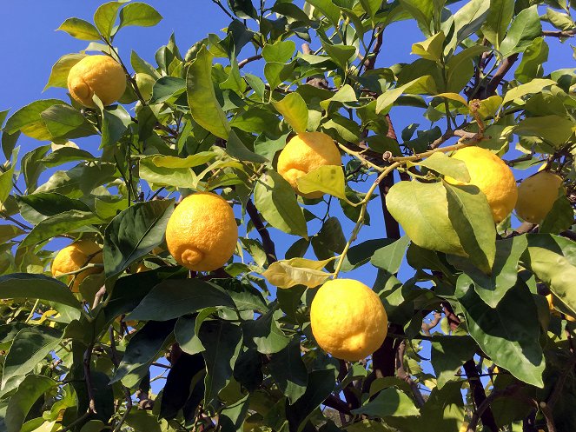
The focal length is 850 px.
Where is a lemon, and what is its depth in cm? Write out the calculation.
Location: (347, 319)
Opposite edges: (326, 282), (368, 355)
Size in the image = sqrt((368 - 326)^2 + (355 - 282)^2) = 84 px
Actual size: about 7.1 cm
Depth = focal length * actual size / size in the image = 850 * 7.1 / 84 = 71.8 cm
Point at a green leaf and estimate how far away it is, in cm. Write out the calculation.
Location: (506, 329)
Opposite edges: (462, 275), (543, 385)
Size in the image = sqrt((543 - 462)^2 + (385 - 275)^2) = 137 px
Actual size: about 11.6 cm
Depth = focal length * actual size / size in the image = 850 * 11.6 / 137 = 72.0 cm
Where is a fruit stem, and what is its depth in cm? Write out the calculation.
Location: (362, 216)
Opposite edges: (332, 277), (395, 162)
Size in the image = sqrt((395 - 332)^2 + (277 - 162)^2) = 131 px
Actual size: about 11.8 cm
Depth = focal length * actual size / size in the image = 850 * 11.8 / 131 = 76.6 cm
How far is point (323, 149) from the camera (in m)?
0.779
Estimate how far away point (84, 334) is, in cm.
84.3
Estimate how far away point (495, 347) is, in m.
0.716
